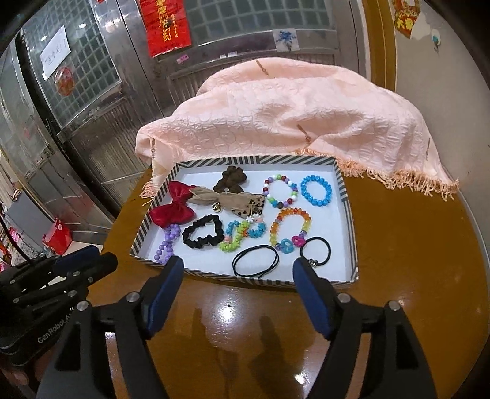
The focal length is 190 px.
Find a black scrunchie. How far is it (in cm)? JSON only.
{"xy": [199, 243], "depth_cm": 27.6}
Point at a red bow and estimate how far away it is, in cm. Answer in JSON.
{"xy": [177, 212], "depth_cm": 32.2}
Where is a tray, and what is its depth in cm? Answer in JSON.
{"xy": [330, 220], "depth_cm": 26.4}
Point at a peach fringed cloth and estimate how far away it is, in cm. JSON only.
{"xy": [264, 106], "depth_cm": 35.2}
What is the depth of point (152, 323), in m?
0.064
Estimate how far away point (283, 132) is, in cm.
36.7
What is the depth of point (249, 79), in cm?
47.3
